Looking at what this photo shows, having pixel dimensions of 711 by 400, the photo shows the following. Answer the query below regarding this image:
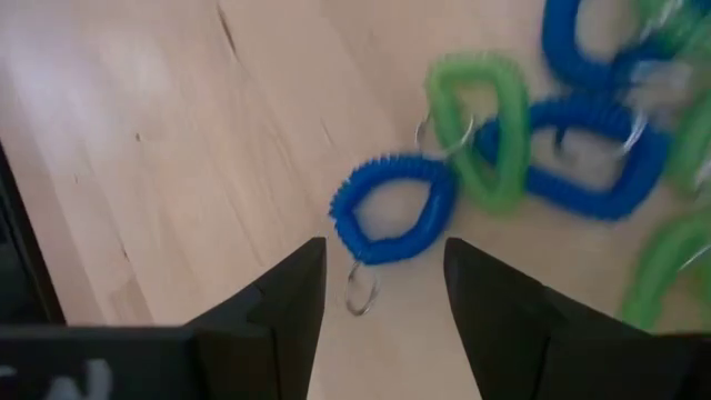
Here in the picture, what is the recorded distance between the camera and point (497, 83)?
0.419 ft

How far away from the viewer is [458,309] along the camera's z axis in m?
0.100

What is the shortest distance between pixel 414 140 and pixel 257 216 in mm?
93

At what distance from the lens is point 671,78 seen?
11.2 cm

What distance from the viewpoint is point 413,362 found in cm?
16.0

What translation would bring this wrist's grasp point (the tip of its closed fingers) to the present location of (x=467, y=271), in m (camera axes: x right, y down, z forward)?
(0.018, -0.001, -0.018)

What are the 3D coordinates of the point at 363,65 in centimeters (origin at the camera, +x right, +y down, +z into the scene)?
(0.4, -6.2, 16.5)

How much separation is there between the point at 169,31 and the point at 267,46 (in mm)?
75

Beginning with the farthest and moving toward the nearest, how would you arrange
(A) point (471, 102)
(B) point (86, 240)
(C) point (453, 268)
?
(B) point (86, 240), (A) point (471, 102), (C) point (453, 268)

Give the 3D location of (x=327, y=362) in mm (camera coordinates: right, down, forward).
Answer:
(-14, 80, 178)

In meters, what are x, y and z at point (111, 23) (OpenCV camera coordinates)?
(-0.162, -0.118, 0.237)

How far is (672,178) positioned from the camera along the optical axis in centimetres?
11.3

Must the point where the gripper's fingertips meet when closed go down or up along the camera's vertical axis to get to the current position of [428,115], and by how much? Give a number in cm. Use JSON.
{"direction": "up", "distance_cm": 5.5}

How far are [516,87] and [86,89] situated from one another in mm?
280

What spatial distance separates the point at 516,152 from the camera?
0.124 m

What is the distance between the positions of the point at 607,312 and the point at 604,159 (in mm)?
54

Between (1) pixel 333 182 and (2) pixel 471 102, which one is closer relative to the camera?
(2) pixel 471 102

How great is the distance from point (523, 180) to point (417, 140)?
0.048m

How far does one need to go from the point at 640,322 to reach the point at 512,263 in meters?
0.043

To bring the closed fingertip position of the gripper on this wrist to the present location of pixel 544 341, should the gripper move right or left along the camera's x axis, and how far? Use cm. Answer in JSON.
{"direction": "right", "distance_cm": 2.1}

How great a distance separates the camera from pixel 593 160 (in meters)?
0.123

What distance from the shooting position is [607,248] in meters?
0.126

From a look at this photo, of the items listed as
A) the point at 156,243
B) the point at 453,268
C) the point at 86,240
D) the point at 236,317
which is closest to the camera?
the point at 236,317

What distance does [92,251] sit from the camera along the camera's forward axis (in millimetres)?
257

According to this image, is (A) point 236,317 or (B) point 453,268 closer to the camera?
(A) point 236,317

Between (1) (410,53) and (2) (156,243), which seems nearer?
(1) (410,53)

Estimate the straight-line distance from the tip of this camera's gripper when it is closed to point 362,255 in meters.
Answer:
0.044
